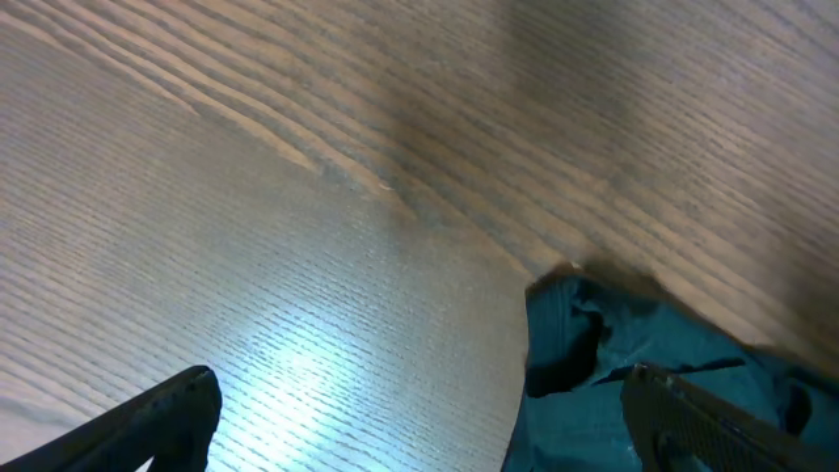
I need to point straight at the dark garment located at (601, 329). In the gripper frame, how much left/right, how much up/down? 97 mm right, 75 mm down
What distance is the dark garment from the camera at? 231 mm
